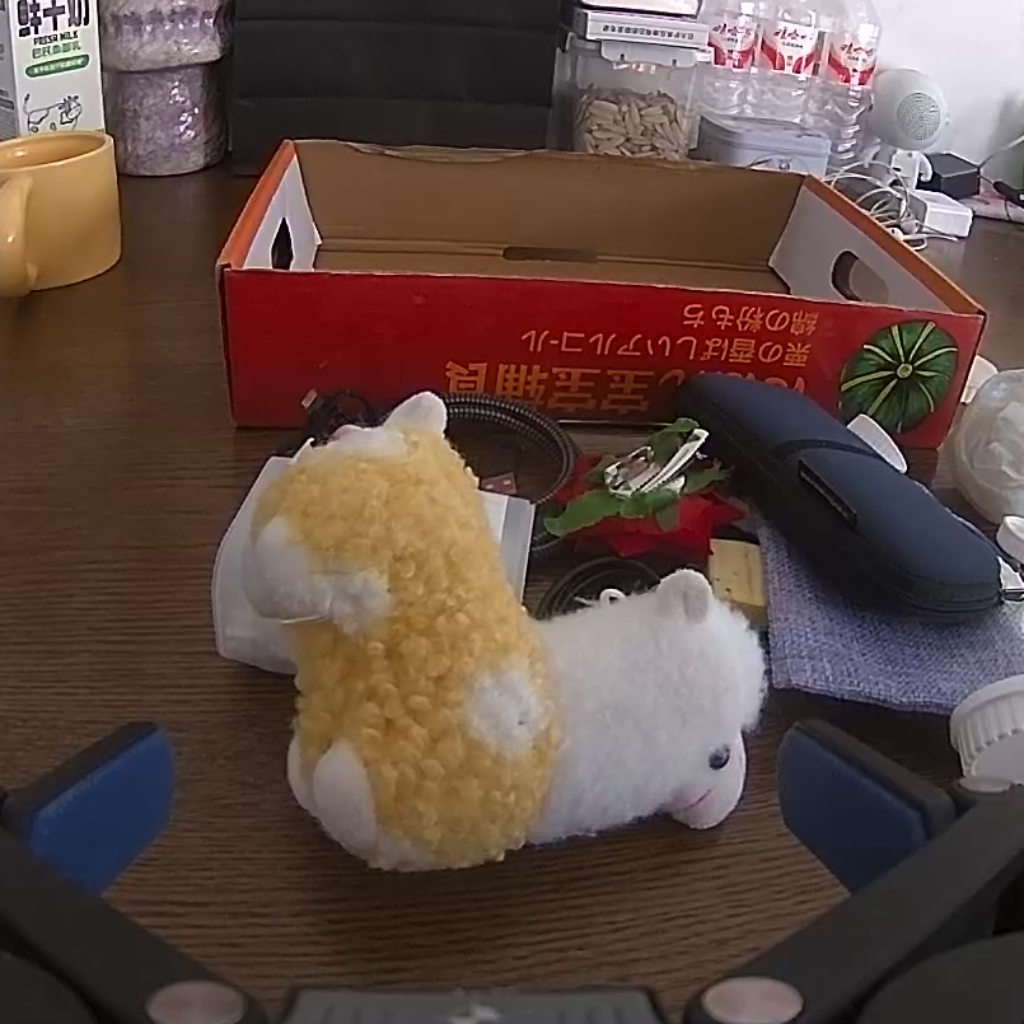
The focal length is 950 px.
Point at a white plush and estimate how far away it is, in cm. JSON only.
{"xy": [663, 677], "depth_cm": 21.9}
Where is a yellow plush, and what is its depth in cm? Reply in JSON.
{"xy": [422, 751], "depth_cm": 19.2}
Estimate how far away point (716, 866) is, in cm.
22.8
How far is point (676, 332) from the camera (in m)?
0.373
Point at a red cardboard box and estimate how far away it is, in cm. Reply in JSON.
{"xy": [436, 298], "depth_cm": 35.8}
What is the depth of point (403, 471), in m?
0.209
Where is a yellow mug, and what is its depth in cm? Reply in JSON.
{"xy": [41, 195], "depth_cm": 47.9}
